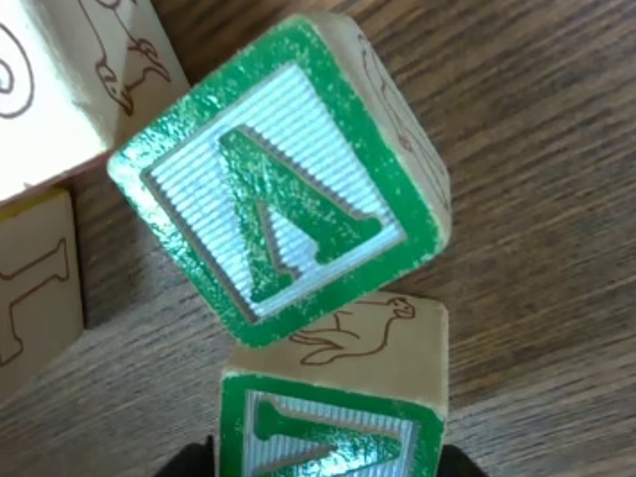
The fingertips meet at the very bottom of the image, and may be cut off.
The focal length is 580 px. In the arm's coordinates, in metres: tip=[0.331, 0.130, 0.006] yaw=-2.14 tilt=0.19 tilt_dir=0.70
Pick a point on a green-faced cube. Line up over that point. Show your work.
Green-faced cube: at (334, 397)
Where the gripper would land: (321, 472)
Offset right in the picture ~ 0.004 m
Offset up in the picture ~ 0.023 m
Picture right, in the arm's axes = (cos(yaw), sin(yaw)) = (cos(-2.14), sin(-2.14)) = (-0.539, -0.842)
Picture up, in the arm's axes = (-sin(yaw), cos(yaw)) = (0.842, -0.539)
Move = offset right * picture right + offset up * picture up = 0.004 * (-0.539, -0.842) + 0.023 * (0.842, -0.539) = (0.017, -0.016) m
Target = tip + move = (0.331, 0.130) + (0.017, -0.016) = (0.348, 0.114) m
Distance to move = sqrt(0.017**2 + (-0.016)**2) = 0.023 m
Lined up before the move (within 0.02 m)? 0.023 >= 0.02, so no
